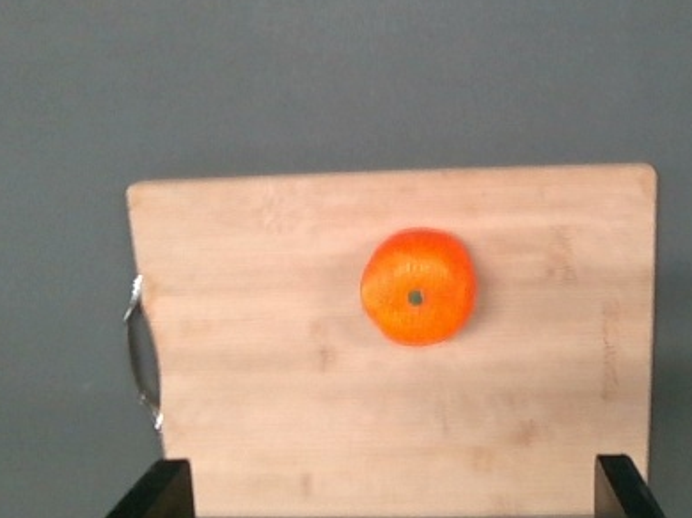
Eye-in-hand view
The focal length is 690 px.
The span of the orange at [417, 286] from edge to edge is 0.064 m.
